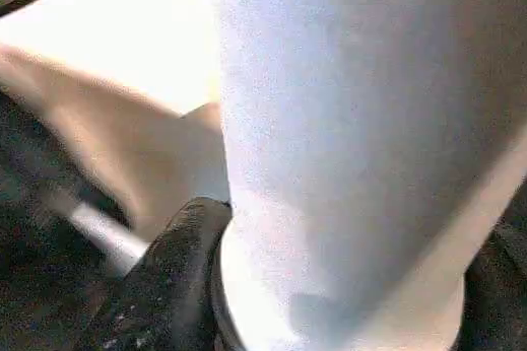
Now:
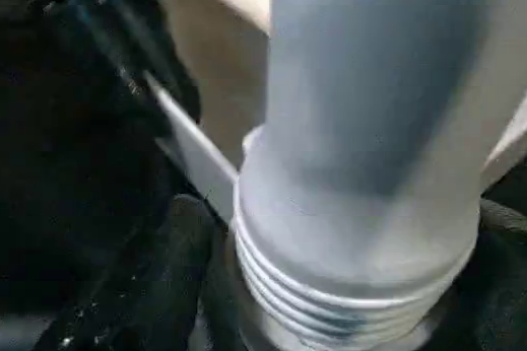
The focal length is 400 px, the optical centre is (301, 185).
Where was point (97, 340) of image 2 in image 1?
on the gripper
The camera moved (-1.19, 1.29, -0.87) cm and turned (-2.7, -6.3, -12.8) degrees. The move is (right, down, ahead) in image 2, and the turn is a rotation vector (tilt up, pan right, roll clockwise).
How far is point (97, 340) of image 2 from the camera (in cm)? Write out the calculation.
In image 1: it moves with the camera, so can't triangulate
Depth ≈ 5.5 cm
